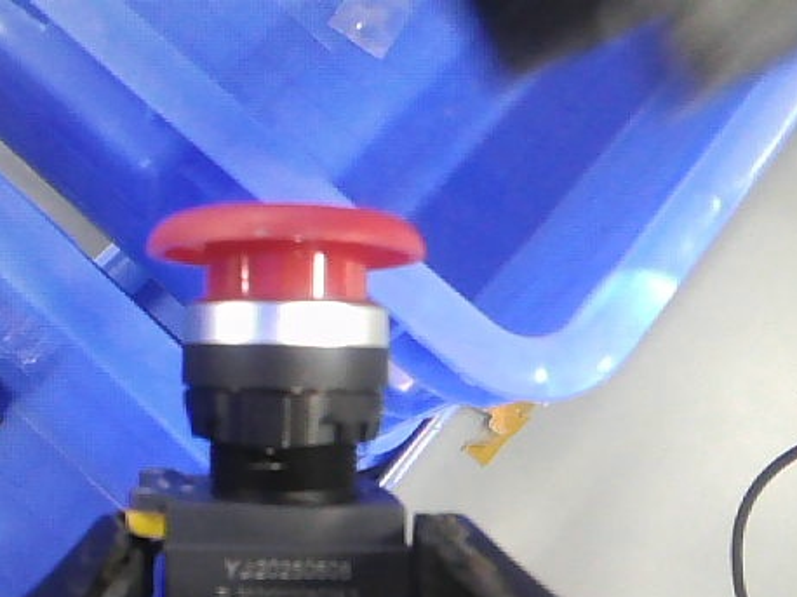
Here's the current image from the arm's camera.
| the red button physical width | 0.011 meters |
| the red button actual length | 0.035 meters |
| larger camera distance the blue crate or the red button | the blue crate |
